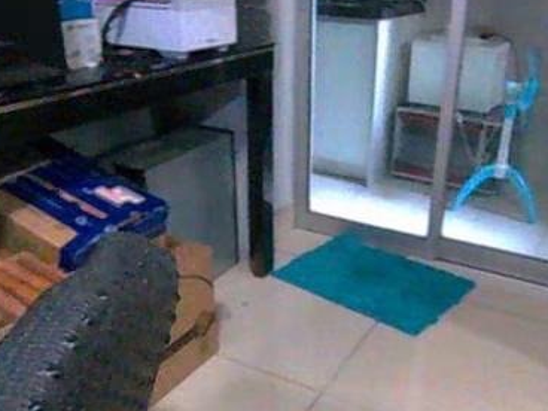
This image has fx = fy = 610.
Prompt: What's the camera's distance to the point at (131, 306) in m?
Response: 0.08 meters.

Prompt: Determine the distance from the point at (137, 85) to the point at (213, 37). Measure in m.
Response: 0.25 meters.

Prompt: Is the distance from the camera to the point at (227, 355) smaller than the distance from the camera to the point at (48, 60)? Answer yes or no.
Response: No.

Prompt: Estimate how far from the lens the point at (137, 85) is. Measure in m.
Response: 1.21 meters.

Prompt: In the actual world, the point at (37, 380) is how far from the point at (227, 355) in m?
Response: 1.41 meters.

